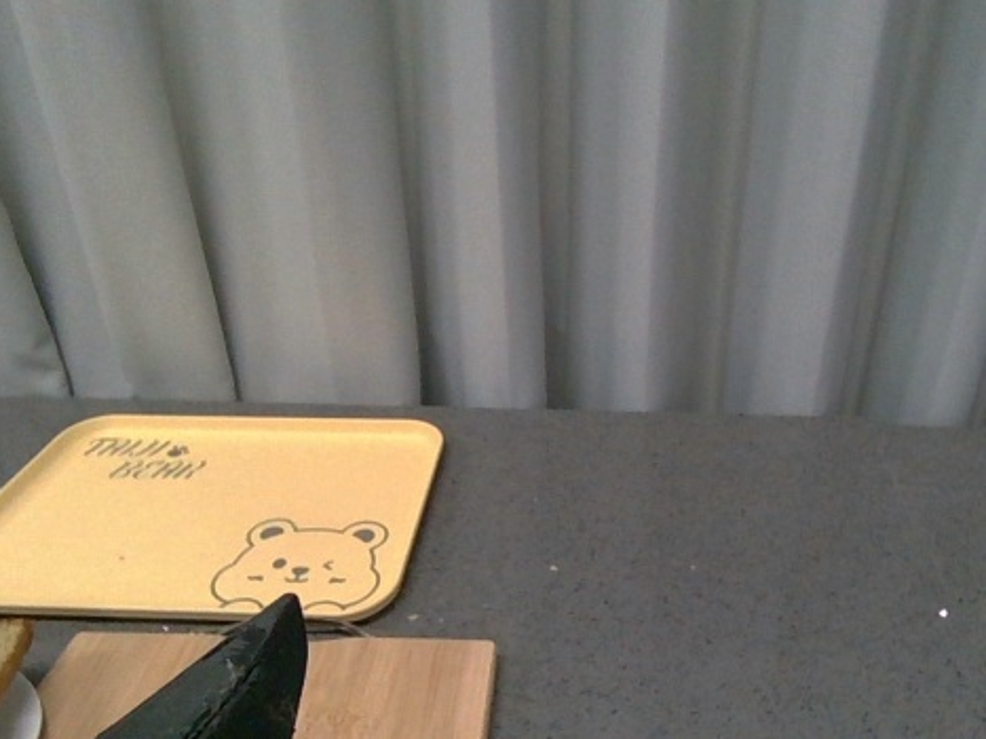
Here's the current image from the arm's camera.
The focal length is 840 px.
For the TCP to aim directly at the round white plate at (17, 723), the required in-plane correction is 0.277 m to the left and 0.260 m down.
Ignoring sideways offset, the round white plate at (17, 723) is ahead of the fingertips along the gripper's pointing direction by 0.205 m.
